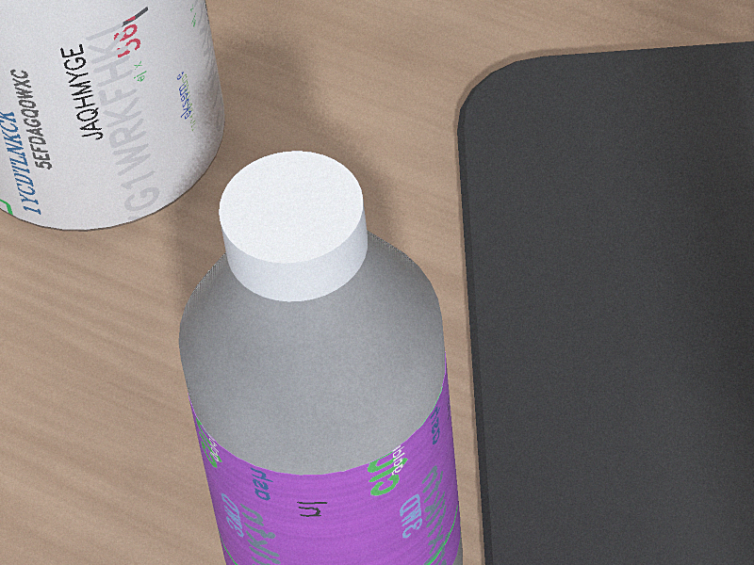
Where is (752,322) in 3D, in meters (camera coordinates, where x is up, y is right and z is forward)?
(-0.010, 0.097, 0.689)

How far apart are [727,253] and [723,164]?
0.031 m

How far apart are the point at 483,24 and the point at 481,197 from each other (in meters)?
0.073

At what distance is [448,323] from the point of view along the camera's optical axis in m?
0.708

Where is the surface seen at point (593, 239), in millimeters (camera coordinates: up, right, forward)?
(11, 57, 709)

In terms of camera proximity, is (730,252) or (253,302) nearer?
(253,302)

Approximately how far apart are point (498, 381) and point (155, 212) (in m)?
0.113

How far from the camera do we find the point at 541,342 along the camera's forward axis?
2.264 feet

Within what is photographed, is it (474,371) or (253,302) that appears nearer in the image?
(253,302)

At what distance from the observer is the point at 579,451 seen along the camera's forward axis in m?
0.669

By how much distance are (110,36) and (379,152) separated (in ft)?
0.332

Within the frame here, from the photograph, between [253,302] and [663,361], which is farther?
[663,361]

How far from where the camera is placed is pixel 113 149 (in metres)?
0.707

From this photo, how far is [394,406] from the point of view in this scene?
57.3 centimetres

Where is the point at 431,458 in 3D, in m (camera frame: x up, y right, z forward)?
(-0.039, 0.012, 0.601)

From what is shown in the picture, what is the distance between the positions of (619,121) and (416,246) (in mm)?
66

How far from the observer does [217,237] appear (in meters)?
0.732

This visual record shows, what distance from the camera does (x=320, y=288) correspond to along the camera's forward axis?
554 mm

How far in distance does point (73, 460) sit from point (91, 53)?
0.105m

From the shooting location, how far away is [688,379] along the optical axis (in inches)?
26.75

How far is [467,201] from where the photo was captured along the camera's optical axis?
72.1cm
